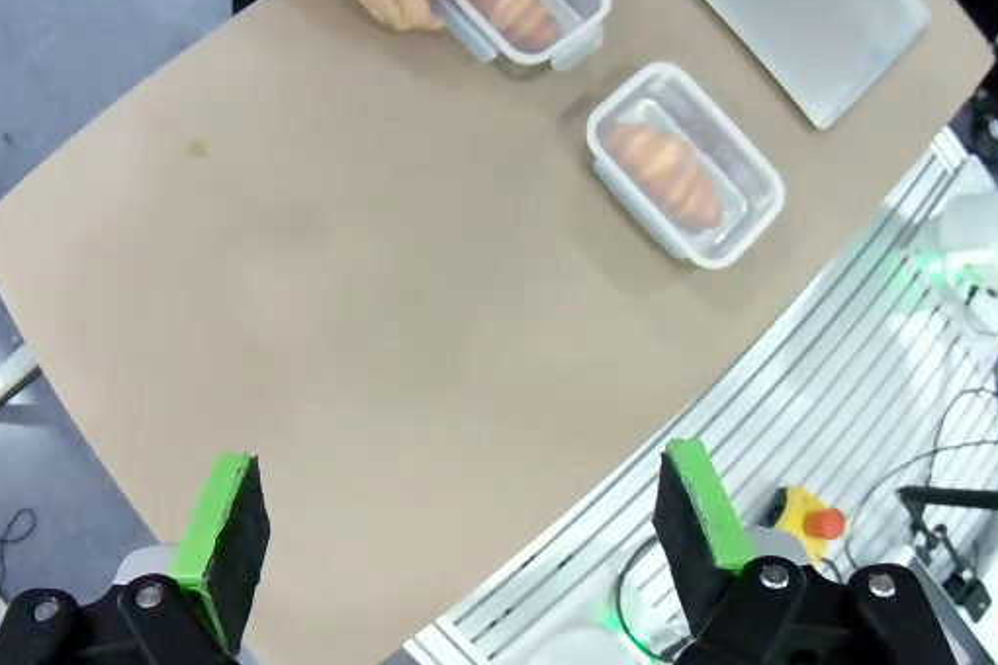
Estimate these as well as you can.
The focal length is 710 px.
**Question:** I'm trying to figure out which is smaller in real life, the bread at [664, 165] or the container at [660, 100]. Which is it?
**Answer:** the bread

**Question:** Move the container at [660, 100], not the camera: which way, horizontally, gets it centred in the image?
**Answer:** left

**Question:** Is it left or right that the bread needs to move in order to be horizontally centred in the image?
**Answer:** left

